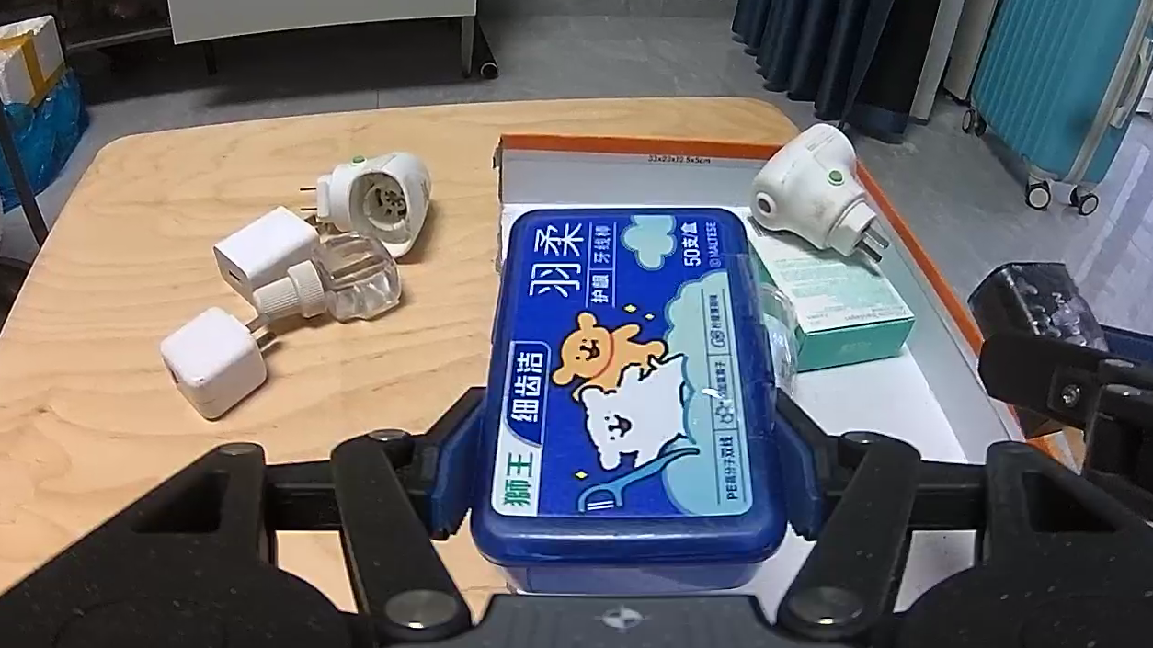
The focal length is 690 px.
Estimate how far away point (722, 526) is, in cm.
11.2
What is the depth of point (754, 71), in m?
1.63
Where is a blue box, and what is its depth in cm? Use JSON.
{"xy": [627, 460], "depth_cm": 12.1}
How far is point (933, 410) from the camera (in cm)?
32.6
